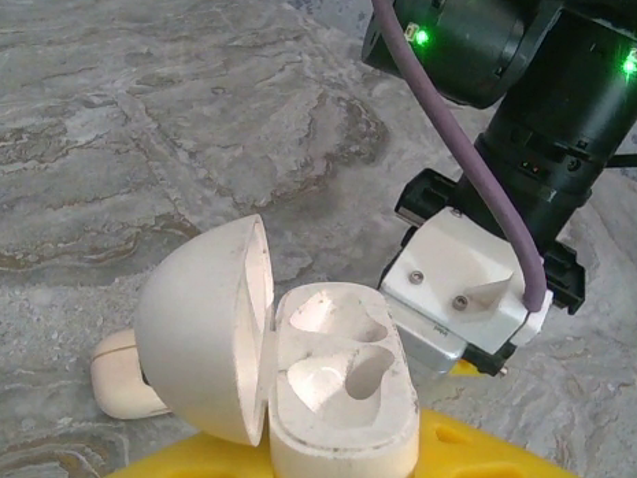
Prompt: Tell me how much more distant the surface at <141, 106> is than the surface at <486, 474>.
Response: about 0.36 m

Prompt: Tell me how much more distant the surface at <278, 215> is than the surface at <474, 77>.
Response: about 0.19 m

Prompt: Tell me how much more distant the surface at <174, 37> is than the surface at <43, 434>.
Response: about 0.28 m

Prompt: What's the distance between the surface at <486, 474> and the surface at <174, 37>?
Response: about 0.53 m

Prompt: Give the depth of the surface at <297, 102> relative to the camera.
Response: about 0.50 m

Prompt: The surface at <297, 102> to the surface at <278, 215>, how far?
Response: about 0.16 m

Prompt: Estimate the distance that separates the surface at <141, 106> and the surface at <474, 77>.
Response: about 0.31 m

